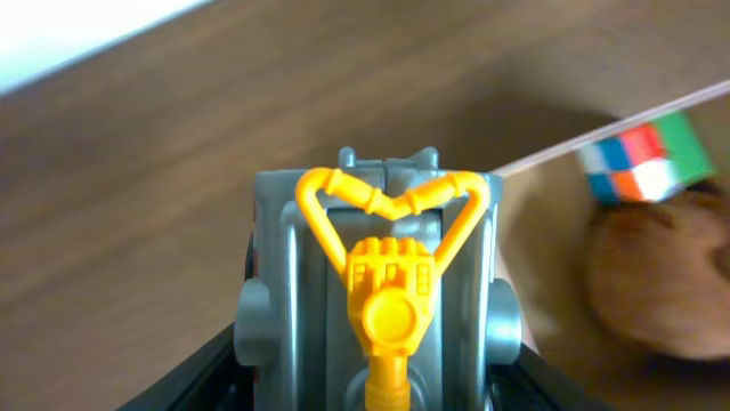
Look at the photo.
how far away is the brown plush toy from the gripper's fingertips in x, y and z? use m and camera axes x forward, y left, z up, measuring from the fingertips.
(0.145, -0.194, 0.008)
